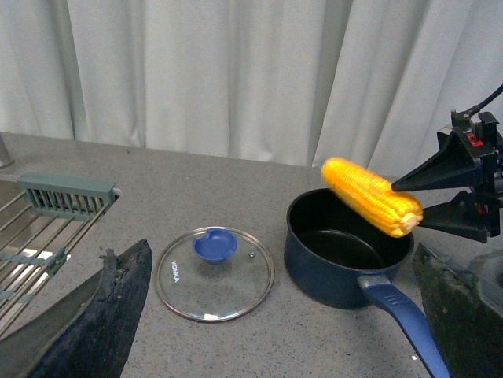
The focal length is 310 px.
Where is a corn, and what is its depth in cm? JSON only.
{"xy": [394, 212], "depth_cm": 31.6}
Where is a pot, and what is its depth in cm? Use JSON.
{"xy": [355, 279], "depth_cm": 36.5}
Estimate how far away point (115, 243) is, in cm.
49.1
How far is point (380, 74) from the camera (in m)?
0.612
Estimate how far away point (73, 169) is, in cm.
66.5
